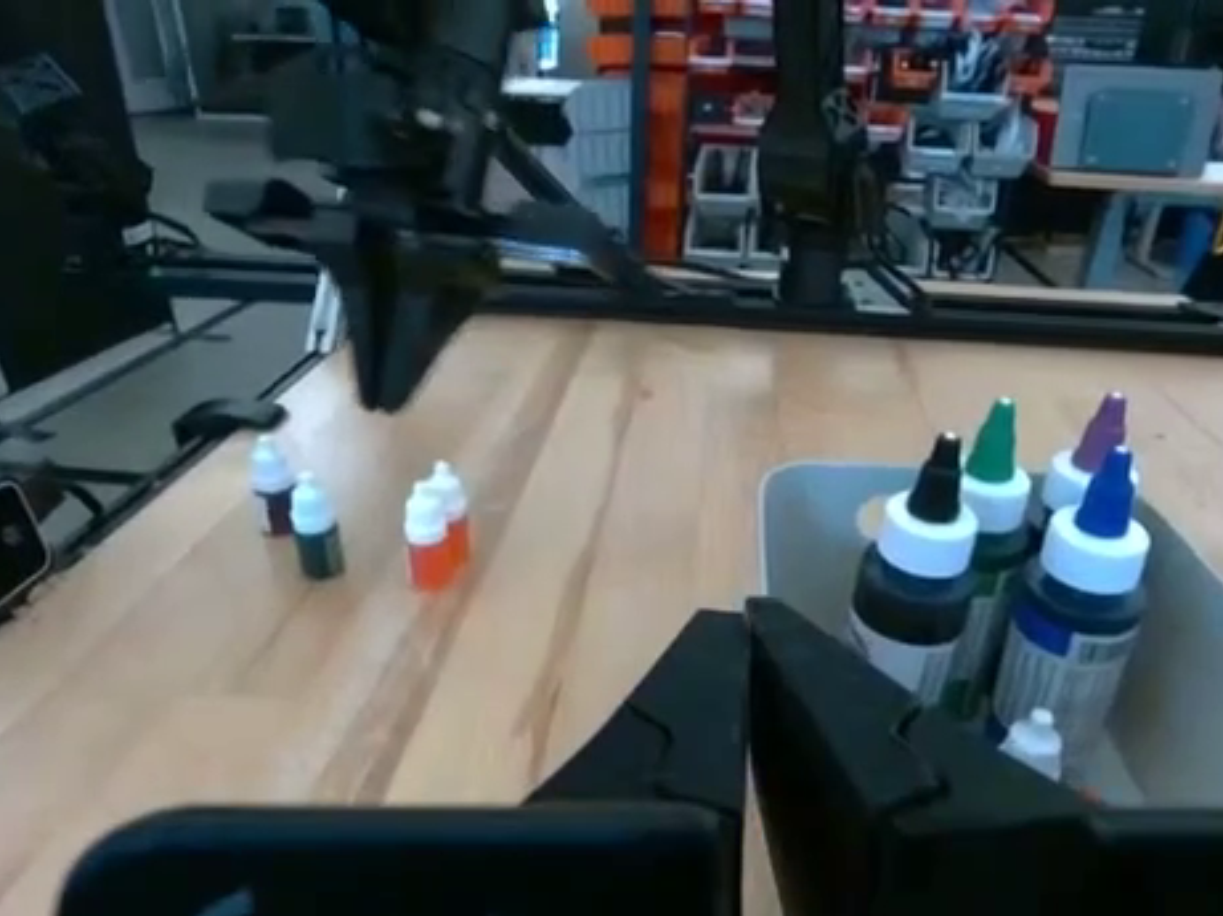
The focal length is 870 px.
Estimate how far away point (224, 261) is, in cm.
74.0
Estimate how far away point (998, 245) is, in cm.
212.8
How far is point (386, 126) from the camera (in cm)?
31.7
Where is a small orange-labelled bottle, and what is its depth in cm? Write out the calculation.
Pixel: (423, 521)
Edges: (421, 486), (435, 592)
Apparent span = √((435 - 421)² + (592 - 486)²) = 107 px
Real span ≈ 4.6 cm
Distance = focal length × real span / apparent span = 870 × 4.6 / 107 = 37.4 cm
